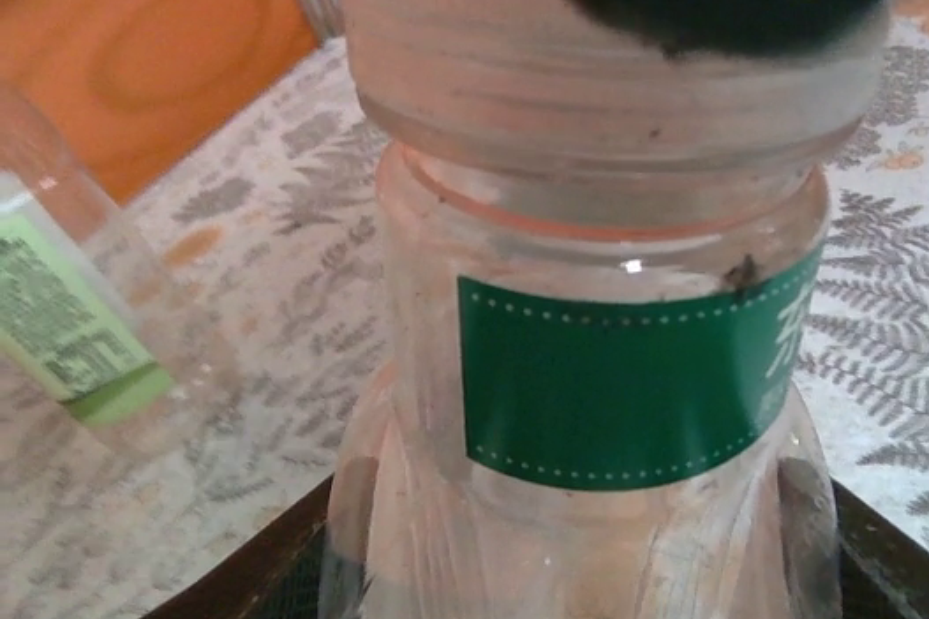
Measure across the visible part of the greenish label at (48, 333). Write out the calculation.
Physical size ≈ 3.6 cm
Edges: (17, 362), (94, 293)
Size in the image = √((94 − 17)² + (362 − 293)²) = 103 px
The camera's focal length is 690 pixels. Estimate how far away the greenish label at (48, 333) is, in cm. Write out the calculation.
Distance from the camera = focal length × physical size / size in the image = 690 × 3.6 / 103 = 24.1 cm
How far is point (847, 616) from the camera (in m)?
0.071
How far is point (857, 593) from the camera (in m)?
0.068
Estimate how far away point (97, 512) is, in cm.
27.5
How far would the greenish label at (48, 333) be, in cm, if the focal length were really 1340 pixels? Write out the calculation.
Distance from the camera = focal length × physical size / size in the image = 1340 × 3.6 / 103 = 46.8 cm
